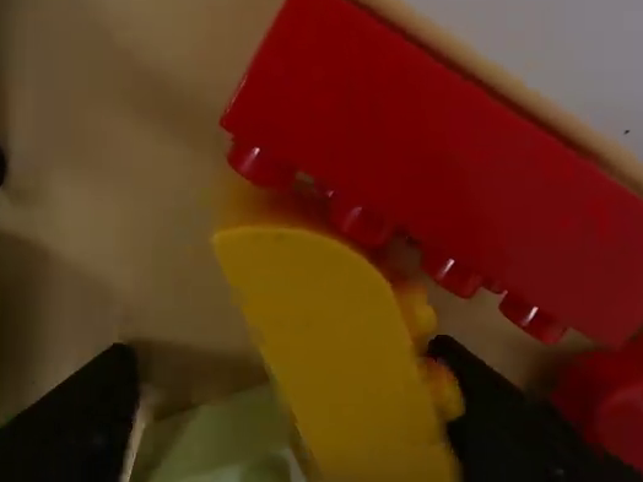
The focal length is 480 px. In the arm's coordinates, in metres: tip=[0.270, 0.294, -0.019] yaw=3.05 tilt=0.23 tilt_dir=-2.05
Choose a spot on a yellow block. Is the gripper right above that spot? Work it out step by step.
Yellow block: at (351, 353)
Going straight down, the gripper lands at: (283, 365)
Error right in the picture ≈ 0.008 m
Error up in the picture ≈ 0.016 m
Picture right, in the arm's axes = (cos(yaw), sin(yaw)) = (cos(3.05), sin(3.05)) = (-0.996, 0.091)
Picture up, in the arm's axes = (-sin(yaw), cos(yaw)) = (-0.091, -0.996)
Move = error right * picture right + error up * picture up = 0.008 * (-0.996, 0.091) + 0.016 * (-0.091, -0.996) = (-0.009, -0.015) m
New position = tip + move = (0.270, 0.294) + (-0.009, -0.015) = (0.261, 0.279) m
Length of the move = sqrt((-0.009)^2 + (-0.015)^2) = 0.017 m
Lined up (within 0.02 m)? 0.017 < 0.02, so yes
